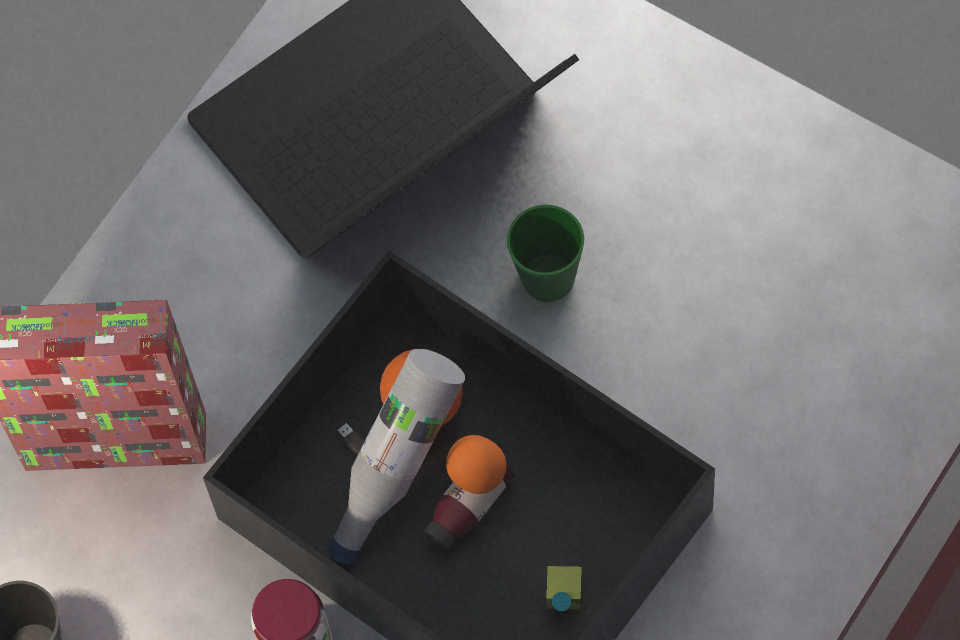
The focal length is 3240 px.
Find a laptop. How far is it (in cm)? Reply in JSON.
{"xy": [360, 111], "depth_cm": 343.6}
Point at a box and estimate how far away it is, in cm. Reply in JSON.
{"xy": [98, 387], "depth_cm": 310.4}
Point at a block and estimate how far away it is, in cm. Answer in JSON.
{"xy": [565, 584], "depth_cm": 319.3}
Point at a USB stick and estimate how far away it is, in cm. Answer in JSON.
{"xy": [351, 438], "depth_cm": 329.0}
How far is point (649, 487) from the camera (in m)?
3.264
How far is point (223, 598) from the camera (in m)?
3.243
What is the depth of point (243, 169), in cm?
341.7
